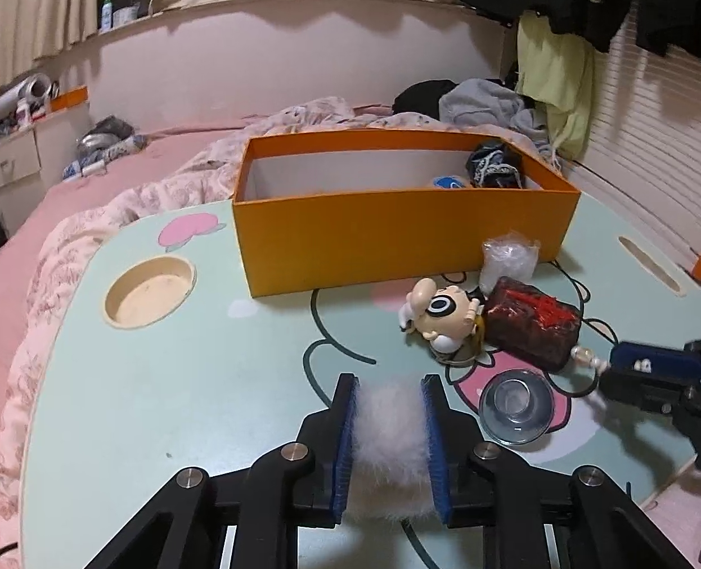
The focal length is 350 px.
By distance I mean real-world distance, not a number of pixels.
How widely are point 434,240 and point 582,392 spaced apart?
5.11 inches

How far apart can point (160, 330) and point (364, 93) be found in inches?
52.94

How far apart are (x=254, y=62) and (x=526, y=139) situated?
1051 mm

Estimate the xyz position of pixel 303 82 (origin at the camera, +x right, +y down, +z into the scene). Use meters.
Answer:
(-0.203, -0.800, 1.199)

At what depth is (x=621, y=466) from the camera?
116 millimetres

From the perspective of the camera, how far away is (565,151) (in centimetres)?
89.2

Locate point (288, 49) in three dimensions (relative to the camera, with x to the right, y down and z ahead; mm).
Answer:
(-260, -908, 1101)

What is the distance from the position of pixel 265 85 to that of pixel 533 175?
1265mm

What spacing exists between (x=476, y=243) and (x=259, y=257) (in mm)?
139

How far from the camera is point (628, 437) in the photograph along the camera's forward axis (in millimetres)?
127

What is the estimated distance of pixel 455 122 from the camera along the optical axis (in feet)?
3.716

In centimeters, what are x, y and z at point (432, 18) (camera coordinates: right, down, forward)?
(29.6, -107.7, 106.1)

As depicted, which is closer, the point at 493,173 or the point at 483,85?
the point at 493,173

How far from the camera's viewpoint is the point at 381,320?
0.202m

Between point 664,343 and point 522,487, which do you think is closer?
point 522,487

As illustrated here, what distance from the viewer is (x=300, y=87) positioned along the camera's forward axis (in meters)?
1.211

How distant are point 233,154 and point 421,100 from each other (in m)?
0.778

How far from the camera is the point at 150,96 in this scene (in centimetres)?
110.0

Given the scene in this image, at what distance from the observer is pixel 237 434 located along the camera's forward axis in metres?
0.145

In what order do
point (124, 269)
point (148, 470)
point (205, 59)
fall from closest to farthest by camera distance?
point (148, 470), point (124, 269), point (205, 59)

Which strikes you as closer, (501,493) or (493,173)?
(501,493)

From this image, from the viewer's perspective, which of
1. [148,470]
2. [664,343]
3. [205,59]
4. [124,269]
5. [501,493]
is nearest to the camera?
[501,493]

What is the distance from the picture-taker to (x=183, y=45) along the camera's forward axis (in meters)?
1.002
